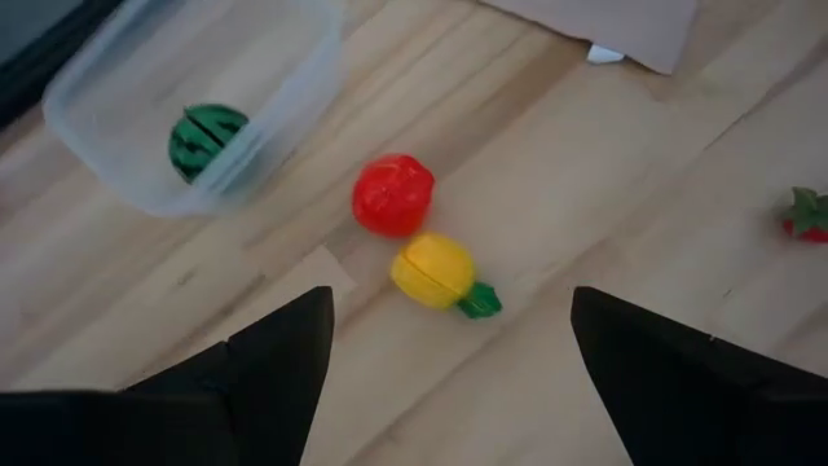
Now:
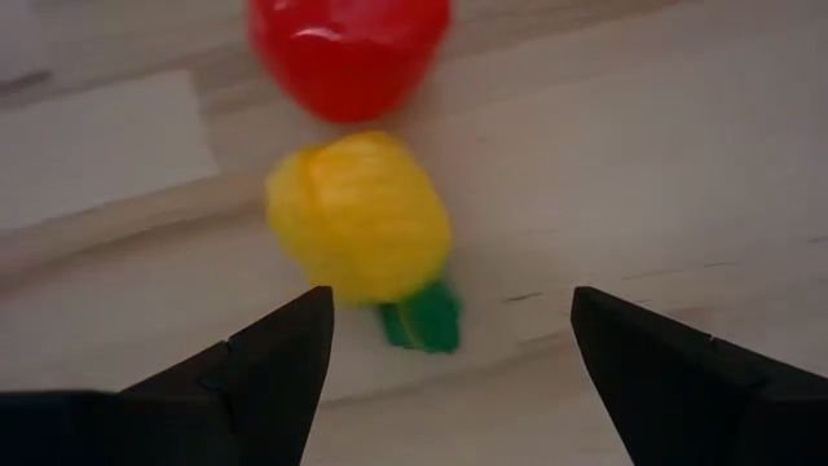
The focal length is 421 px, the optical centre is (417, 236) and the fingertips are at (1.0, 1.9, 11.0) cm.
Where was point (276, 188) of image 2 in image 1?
[396, 271]
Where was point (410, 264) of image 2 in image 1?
[464, 276]
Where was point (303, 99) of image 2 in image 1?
[382, 232]
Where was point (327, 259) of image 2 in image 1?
[432, 288]
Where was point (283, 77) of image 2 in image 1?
[376, 228]
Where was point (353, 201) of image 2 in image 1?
[431, 261]
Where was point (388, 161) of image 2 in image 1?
[437, 240]
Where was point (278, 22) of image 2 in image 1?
[369, 207]
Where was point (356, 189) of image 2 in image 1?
[430, 257]
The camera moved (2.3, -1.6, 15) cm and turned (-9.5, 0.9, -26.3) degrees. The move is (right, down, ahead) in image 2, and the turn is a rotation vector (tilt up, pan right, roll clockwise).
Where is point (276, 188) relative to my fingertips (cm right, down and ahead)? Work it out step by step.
Match in image 1: (396, 271)
Lens distortion: small
Corrected for the turn = (396, 271) rotated by (9.5, -0.9, 26.3) degrees = (392, 189)
Parallax in x = 392 - 276 = 116 px
Pixels from centre = 392 - 417 = -25 px
Depth = (focal length * move right - pixels from centre * move ahead) / parallax = (421 * 2.3 - (-25) * 15) / 116 = (968.3 - (-375)) / 116 = 1343.3 / 116 = 11.6 cm
Right of the camera = (x - centre x) * depth / focal length = (276 - 417) * 11.6 / 421 = -3.9 cm
Down from the camera = (y - centre y) * depth / focal length = (188 - 236) * 11.6 / 421 = -1.3 cm
Offset = (right, down, depth) - fingertips = (-3.9, -1.3, 11.6) - (1.0, 1.9, 11.0) = (-4.9, -3.2, 0.6) cm
Between the fingers? no
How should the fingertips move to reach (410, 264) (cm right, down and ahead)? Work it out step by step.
Match in image 1: (464, 276)
Lens distortion: small
Corrected for the turn = (464, 276) rotated by (9.5, -0.9, 26.3) degrees = (451, 224)
Parallax in x = 451 - 410 = 41 px
Pixels from centre = 451 - 417 = 34 px
Depth = (focal length * move right - pixels from centre * move ahead) / parallax = (421 * 2.3 - 34 * 15) / 41 = (968.3 - 510) / 41 = 458.3 / 41 = 11.2 cm
Right of the camera = (x - centre x) * depth / focal length = (410 - 417) * 11.2 / 421 = -0.2 cm
Down from the camera = (y - centre y) * depth / focal length = (264 - 236) * 11.2 / 421 = 0.7 cm
Offset = (right, down, depth) - fingertips = (-0.2, 0.7, 11.2) - (1.0, 1.9, 11.0) = (-1.2, -1.2, 0.2) cm
Between the fingers? maybe
